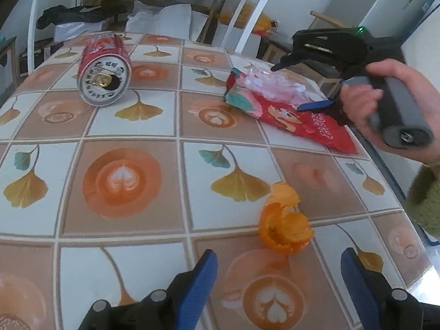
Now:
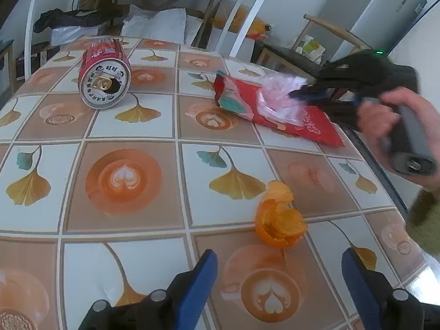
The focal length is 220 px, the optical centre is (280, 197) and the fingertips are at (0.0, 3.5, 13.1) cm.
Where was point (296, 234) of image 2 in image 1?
[302, 240]
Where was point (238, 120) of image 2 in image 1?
[242, 117]
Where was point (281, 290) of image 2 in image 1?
[285, 297]
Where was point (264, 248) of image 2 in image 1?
[268, 254]
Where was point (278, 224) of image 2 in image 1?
[283, 229]
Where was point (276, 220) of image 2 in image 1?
[281, 225]
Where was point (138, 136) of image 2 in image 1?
[138, 134]
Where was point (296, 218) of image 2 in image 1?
[302, 222]
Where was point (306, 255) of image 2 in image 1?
[311, 262]
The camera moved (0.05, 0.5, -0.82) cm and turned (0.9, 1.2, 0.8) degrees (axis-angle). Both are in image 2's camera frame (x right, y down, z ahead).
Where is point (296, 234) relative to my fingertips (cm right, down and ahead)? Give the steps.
In image 1: (302, 240)
Lens distortion: small
Without the rotation = (302, 240) rotated by (-0.9, -1.2, -0.8) degrees = (298, 243)
Shift in y = 243 − 234 = 9 px, too small to triangulate
Depth by eye ≈ 15.8 cm
Right of the camera = (x − centre x) × depth ÷ focal length = (296 − 280) × 15.8 ÷ 220 = 1.1 cm
Down from the camera = (y − centre y) × depth ÷ focal length = (234 − 197) × 15.8 ÷ 220 = 2.7 cm
From the fingertips = (right, down, depth) − fingertips = (1.1, 2.7, 15.8) − (0.0, 3.5, 13.1) = (1.1, -0.8, 2.7) cm
Would closing now pinch that exact spot? no
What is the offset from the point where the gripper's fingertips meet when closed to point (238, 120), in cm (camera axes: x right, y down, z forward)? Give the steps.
In image 1: (242, 117)
Lens distortion: small
Without the rotation = (242, 117) rotated by (-0.9, -1.2, -0.8) degrees = (236, 121)
Shift in x = 236 − 238 = -2 px, too small to triangulate
Depth by eye ≈ 25.9 cm
Right of the camera ≈ -5.3 cm
Down from the camera ≈ -9.7 cm
From the fingertips = (right, down, depth) − fingertips = (-5.3, -9.7, 25.9) − (0.0, 3.5, 13.1) = (-5.3, -13.2, 12.8) cm
Would closing now pinch that exact spot? no
